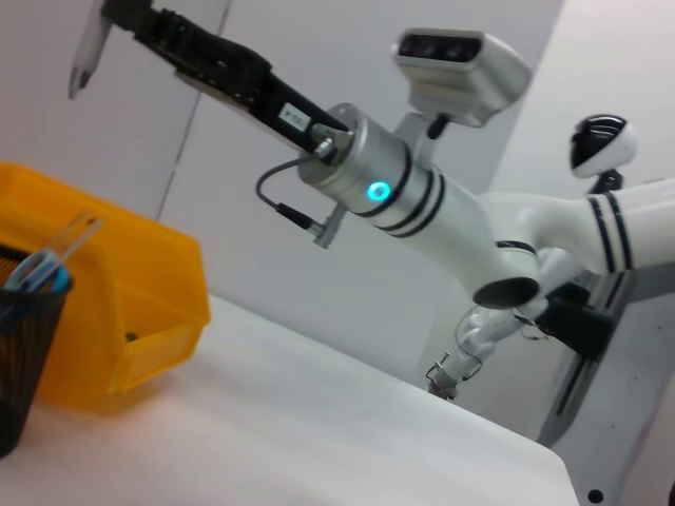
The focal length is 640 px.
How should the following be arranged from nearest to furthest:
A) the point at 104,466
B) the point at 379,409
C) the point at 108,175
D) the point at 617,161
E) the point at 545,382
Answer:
the point at 104,466 < the point at 379,409 < the point at 108,175 < the point at 617,161 < the point at 545,382

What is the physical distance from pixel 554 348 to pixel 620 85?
1028mm

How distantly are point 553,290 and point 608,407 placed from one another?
0.383m

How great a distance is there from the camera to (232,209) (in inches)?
34.31

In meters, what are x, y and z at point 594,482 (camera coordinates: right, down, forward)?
(0.808, 0.694, 1.988)

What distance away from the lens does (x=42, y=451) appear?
0.382 m

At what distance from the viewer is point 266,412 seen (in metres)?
0.555

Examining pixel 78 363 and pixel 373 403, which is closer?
pixel 78 363

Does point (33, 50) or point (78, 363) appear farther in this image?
point (33, 50)

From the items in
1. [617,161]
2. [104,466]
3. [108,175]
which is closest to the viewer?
[104,466]

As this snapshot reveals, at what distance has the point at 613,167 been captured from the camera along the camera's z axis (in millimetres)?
1983

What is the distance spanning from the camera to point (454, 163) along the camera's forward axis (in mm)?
804

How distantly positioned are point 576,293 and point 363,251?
54.33 inches

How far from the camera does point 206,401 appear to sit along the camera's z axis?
1.742 ft

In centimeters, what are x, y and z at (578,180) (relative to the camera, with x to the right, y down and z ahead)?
(95.3, -29.0, 248.9)

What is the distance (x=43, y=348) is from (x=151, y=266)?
0.611ft

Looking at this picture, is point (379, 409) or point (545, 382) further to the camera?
point (545, 382)

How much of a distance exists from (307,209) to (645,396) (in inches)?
60.03

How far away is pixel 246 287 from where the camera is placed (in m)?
0.868

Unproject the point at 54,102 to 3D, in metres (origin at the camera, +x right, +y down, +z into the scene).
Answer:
(-0.331, -0.184, 0.777)

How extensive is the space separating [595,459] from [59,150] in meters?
1.809

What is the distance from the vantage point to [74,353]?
1.387 feet

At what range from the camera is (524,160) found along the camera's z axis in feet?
8.321
